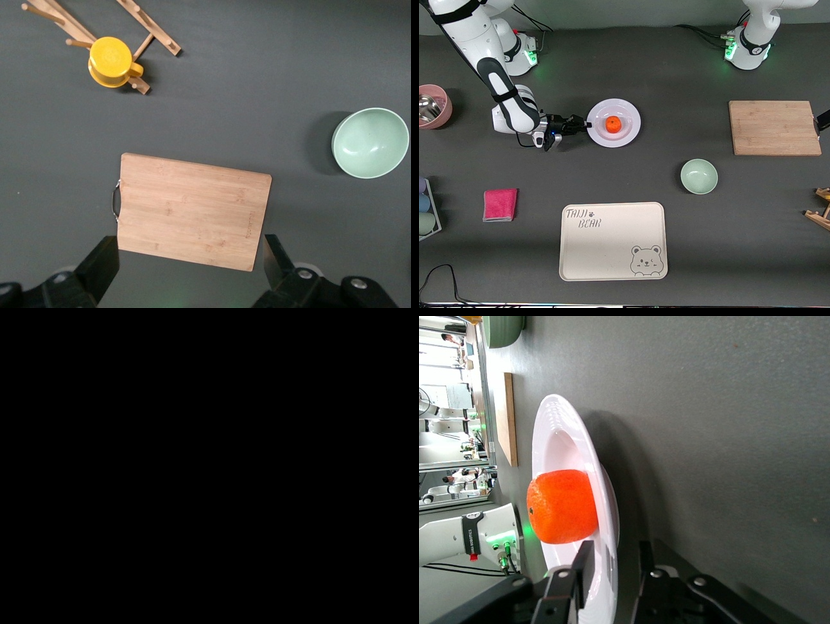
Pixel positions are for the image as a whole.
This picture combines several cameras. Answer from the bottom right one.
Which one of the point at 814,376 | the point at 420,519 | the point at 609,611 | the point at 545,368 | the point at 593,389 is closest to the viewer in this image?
the point at 814,376

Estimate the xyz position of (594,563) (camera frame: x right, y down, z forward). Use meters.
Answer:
(-0.021, 0.061, 0.162)

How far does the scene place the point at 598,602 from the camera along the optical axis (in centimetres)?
18.5

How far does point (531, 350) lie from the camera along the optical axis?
0.401 meters

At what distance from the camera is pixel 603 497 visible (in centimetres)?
14.0

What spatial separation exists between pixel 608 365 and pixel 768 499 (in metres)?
0.152

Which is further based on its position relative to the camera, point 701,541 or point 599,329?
point 599,329

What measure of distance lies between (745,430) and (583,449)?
0.101 meters

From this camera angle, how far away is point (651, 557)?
5.43 inches

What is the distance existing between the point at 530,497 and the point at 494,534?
616 mm

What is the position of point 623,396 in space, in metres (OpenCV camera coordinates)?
(-0.002, -0.054, 0.181)

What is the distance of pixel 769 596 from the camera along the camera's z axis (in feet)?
0.335

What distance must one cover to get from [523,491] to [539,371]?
1.148 feet

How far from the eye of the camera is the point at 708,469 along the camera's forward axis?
12.2 cm

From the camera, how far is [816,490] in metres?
0.084

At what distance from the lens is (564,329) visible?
0.875 feet

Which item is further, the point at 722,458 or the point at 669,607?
the point at 722,458

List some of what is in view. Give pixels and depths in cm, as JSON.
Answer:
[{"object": "plate", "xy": [557, 438], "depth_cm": 24.9}]
